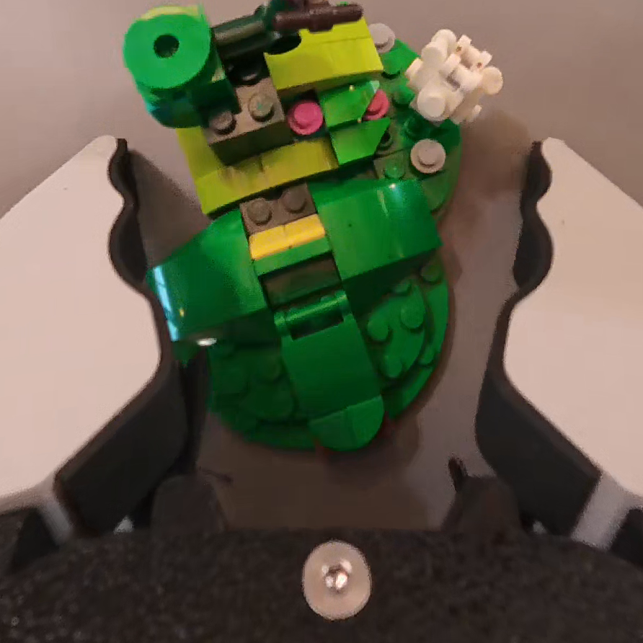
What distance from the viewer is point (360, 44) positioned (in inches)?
4.45

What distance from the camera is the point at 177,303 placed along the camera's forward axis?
127 millimetres

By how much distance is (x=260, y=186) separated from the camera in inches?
4.68

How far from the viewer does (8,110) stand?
5.37 inches

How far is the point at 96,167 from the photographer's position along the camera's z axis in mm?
106
